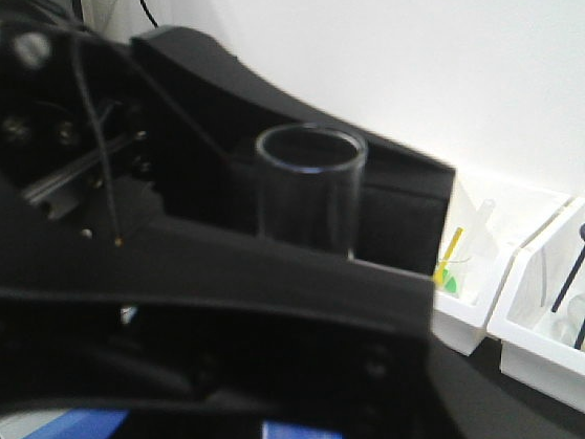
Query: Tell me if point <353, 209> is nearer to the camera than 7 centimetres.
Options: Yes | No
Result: No
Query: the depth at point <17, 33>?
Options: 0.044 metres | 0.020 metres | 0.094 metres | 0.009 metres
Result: 0.094 metres
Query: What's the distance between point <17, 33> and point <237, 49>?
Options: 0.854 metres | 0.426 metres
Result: 0.854 metres
